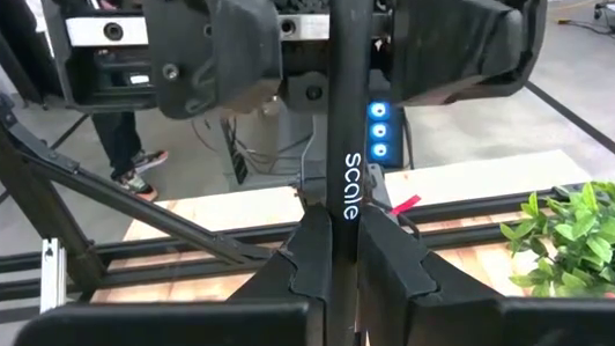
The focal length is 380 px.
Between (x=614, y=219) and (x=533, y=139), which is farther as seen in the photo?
(x=533, y=139)

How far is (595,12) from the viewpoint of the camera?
3.439 m

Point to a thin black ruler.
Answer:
(350, 174)

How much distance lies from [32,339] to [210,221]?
2.026 ft

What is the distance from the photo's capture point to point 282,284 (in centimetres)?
6.4

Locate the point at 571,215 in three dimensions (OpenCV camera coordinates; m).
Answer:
(0.244, 0.039, 0.342)

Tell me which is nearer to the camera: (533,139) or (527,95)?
(533,139)

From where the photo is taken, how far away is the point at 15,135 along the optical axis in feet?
1.337

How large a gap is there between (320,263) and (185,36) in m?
0.088

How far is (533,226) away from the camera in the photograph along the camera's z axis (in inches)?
14.54

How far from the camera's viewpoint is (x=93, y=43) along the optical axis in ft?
0.420

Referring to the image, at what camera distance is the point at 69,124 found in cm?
335.6

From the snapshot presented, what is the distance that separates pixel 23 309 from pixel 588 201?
707mm

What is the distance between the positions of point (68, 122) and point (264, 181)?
2.382m

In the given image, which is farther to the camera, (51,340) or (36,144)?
(36,144)

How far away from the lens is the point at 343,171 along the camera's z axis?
9.3cm

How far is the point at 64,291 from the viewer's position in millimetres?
497

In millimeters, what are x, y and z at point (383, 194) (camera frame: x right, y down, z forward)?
(115, 33, 574)
